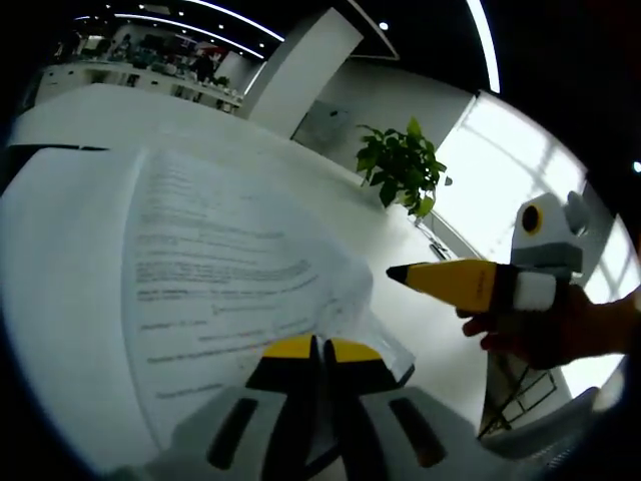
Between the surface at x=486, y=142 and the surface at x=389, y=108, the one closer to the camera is the surface at x=486, y=142.
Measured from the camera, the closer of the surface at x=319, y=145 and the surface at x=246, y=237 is the surface at x=246, y=237.
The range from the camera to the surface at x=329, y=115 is 2.96 meters.
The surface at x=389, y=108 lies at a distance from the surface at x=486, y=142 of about 1.45 meters.
